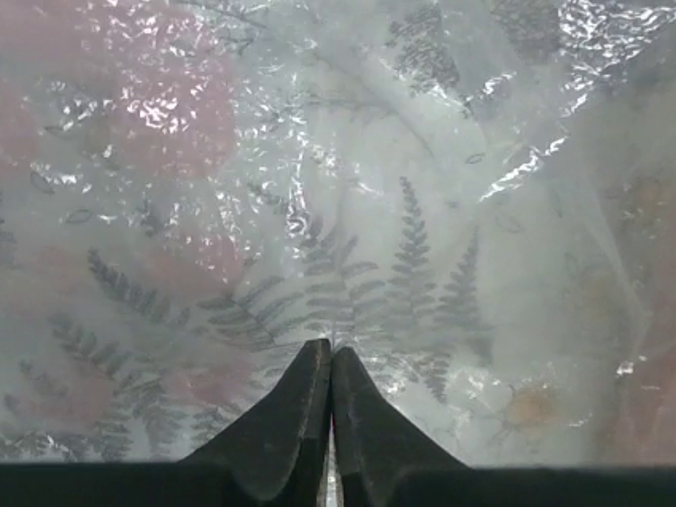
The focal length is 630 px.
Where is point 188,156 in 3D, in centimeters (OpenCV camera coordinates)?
(-3.9, -2.5, 16.5)

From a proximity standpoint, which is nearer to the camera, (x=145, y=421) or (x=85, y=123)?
(x=85, y=123)

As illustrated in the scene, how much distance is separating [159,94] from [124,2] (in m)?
0.022

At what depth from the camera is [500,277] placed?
7.68 inches

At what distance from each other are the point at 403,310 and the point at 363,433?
105 mm

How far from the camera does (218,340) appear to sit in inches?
7.16

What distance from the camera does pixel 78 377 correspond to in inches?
6.93

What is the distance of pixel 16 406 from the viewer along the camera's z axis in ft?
0.574

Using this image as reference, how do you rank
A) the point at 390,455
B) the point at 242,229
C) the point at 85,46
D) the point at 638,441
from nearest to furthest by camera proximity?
the point at 390,455 < the point at 85,46 < the point at 242,229 < the point at 638,441

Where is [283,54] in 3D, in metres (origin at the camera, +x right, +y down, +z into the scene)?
(-0.014, -0.051, 0.162)

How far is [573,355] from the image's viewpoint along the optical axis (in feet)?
0.689

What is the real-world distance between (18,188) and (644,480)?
161 mm

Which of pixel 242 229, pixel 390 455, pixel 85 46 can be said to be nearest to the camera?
pixel 390 455

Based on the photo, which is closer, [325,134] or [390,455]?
[390,455]

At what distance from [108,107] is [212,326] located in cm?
6.6

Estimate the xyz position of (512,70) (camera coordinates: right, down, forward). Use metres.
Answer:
(0.049, -0.051, 0.176)

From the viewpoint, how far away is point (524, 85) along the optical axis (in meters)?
0.178

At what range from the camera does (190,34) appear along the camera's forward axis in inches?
6.14

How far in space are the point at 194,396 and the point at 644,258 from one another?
151mm

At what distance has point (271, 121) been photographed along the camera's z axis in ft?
0.546

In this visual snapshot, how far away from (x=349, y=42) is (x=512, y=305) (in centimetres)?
9.6

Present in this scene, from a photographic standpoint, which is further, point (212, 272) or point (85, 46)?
point (212, 272)

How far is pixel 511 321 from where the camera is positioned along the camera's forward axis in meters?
0.201
